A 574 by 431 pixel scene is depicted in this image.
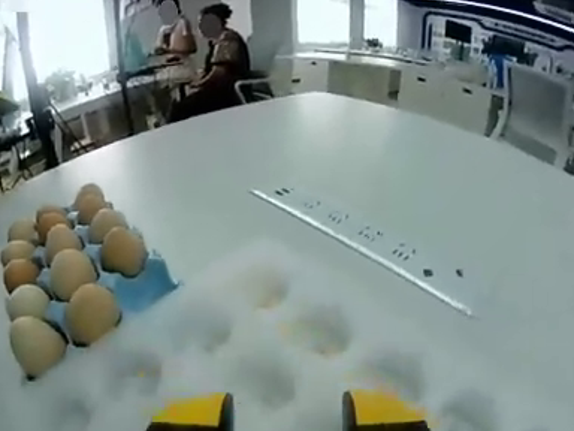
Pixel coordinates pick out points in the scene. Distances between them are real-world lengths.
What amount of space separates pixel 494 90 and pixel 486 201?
204.1 cm

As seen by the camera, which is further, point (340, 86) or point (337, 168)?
point (340, 86)

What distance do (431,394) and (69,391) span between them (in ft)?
0.664

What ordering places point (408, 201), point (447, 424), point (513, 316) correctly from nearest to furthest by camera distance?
point (447, 424), point (513, 316), point (408, 201)

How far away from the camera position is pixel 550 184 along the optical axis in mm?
440

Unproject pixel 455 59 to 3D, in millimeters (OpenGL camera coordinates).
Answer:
(2874, 2786, -4401)

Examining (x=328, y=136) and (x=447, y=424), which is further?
(x=328, y=136)

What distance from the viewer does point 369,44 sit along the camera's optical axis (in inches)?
197.88

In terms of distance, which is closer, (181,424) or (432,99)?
(181,424)

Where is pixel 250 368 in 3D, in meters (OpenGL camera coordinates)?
(-0.019, -0.080, -0.150)

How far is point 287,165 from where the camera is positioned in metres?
0.455

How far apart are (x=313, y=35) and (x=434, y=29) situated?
3145 mm

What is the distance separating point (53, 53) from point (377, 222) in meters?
4.399

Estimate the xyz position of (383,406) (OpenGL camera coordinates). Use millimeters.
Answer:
(32, -62, -86)

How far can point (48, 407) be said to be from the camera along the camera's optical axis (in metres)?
0.116

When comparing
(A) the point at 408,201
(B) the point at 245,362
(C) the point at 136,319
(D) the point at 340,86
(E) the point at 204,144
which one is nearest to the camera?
(B) the point at 245,362

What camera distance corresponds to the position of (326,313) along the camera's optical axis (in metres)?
0.184

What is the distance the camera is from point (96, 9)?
115.39 inches

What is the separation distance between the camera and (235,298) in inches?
7.60

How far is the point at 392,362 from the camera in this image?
0.151 m

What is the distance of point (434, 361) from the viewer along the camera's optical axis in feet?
0.484

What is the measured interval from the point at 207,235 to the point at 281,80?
335.5cm

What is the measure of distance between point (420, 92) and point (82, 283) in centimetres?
254.6
